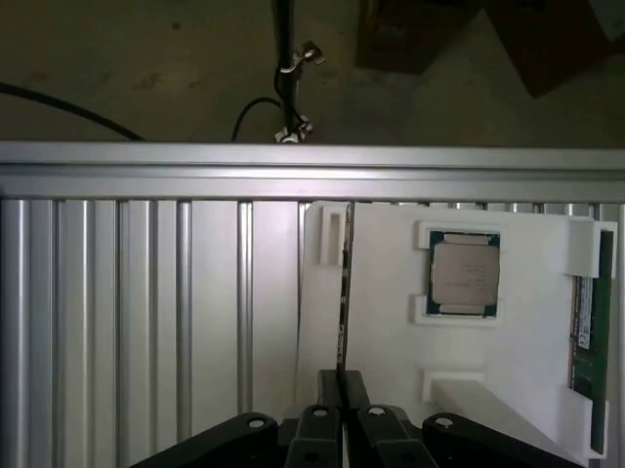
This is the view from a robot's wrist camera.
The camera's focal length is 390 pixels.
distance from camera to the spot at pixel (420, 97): 113.5 centimetres.
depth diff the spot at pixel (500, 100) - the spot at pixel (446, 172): 88.7 centimetres.
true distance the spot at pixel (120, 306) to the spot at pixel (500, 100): 122.5 centimetres.
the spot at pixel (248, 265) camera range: 25.2 centimetres.
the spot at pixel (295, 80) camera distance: 46.9 centimetres.
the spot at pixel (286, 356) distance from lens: 25.1 centimetres.
